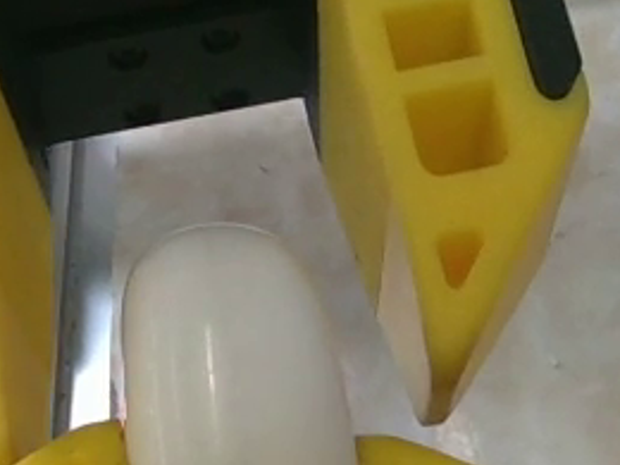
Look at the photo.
Operator: Can you tell how far the spot at pixel [70, 58] is from the camera (millimeters)? Roughly is fine.
Robot: It's 145 millimetres away.
Operator: What depth does the camera see the spot at pixel [58, 25] at (millimeters)? Roughly is fine.
Robot: I'd say 143 millimetres.
Operator: which of the spot at pixel [72, 346] and the spot at pixel [556, 463] does the camera see from farther away
Robot: The spot at pixel [72, 346] is further.
Operator: distance from the spot at pixel [70, 58] to the spot at pixel [72, 346] (millimeters)? Roughly is fine.
Robot: Around 285 millimetres.
Operator: What is the distance between the camera and the spot at pixel [122, 425] (millimeters)? Roughly is fine.
Robot: Somewhere near 90 millimetres.
Operator: In this picture, how far from the camera is the spot at pixel [537, 304] (millimeters)? Roughly is fine.
Robot: Roughly 379 millimetres.
